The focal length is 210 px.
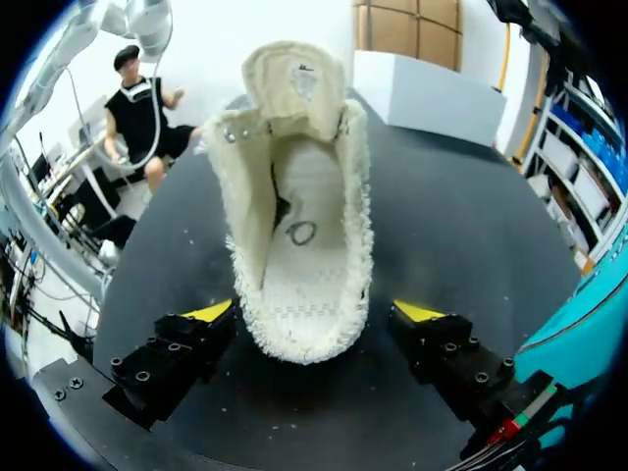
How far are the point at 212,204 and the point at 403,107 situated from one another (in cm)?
34.7

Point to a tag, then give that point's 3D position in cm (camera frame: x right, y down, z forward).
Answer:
[299, 73], at (-1.1, -12.1, 12.4)

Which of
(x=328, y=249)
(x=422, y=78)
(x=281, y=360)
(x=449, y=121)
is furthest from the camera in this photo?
(x=449, y=121)

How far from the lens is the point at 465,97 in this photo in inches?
10.10

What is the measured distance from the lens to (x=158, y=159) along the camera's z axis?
868 millimetres

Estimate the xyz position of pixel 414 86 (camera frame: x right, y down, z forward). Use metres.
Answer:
(0.174, -0.254, 0.266)

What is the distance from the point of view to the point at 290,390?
98 millimetres

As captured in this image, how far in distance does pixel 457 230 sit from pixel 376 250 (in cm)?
9.6

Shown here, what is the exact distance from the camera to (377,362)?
4.22 inches

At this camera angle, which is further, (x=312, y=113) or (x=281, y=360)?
(x=312, y=113)

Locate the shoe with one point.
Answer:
(294, 227)

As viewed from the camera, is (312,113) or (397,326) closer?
(397,326)

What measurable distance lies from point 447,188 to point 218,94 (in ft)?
5.471

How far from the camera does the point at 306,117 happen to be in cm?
15.6

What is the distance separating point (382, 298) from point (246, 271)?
9.3 cm

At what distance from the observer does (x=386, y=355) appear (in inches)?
4.31

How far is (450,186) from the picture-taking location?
218mm

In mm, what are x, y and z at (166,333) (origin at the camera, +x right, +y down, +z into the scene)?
(-60, 41, 62)

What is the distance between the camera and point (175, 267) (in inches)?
5.97
